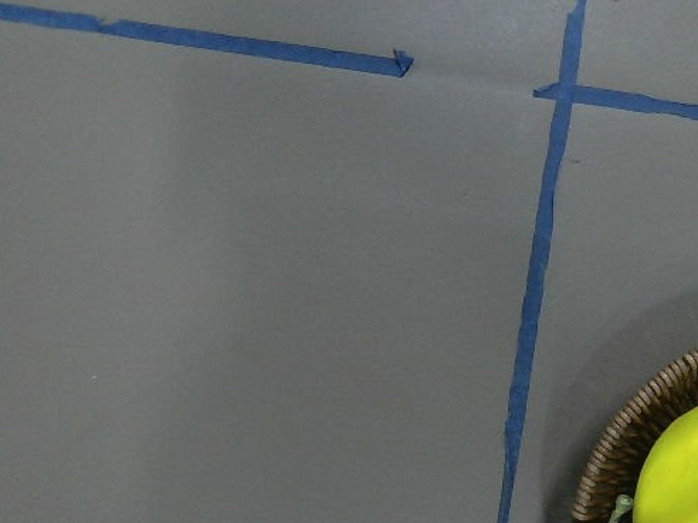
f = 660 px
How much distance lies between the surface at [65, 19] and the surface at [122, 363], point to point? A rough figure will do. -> approximately 0.20 meters
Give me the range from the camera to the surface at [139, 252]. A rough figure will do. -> approximately 0.37 meters
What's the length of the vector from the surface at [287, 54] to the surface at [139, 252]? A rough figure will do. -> approximately 0.14 meters
